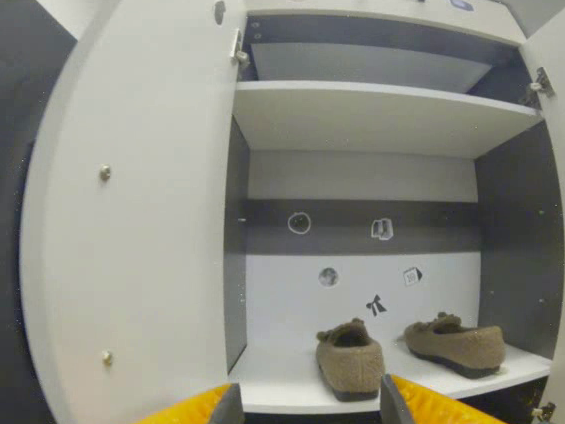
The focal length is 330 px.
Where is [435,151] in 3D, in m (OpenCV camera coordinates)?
(0.314, -0.146, 0.598)

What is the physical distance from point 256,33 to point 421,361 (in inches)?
26.88

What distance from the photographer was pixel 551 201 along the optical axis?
0.361 meters

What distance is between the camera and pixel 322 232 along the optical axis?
604 millimetres

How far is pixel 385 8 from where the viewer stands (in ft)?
1.325

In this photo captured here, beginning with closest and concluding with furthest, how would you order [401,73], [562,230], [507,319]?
[562,230] → [507,319] → [401,73]

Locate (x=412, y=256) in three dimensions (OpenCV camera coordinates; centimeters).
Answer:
(25.6, 9.8, 58.7)

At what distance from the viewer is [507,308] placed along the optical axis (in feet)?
1.478

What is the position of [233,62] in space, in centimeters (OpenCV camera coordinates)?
(-6.8, -22.6, 38.1)

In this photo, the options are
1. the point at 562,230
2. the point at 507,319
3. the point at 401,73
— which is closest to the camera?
the point at 562,230

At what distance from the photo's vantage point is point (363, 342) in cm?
39.9

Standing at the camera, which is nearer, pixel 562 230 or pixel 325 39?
pixel 562 230

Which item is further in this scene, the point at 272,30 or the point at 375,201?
the point at 375,201

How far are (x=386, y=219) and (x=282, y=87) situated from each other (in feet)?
1.152

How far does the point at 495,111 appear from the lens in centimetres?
40.1

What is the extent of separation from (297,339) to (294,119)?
0.454 metres

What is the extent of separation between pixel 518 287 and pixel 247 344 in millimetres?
514

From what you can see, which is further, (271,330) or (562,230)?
(271,330)

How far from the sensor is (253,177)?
629 mm

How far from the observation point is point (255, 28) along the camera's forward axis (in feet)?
1.538

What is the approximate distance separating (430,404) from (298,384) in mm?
341

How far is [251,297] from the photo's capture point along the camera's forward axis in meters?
0.584

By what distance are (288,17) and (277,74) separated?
0.186 meters
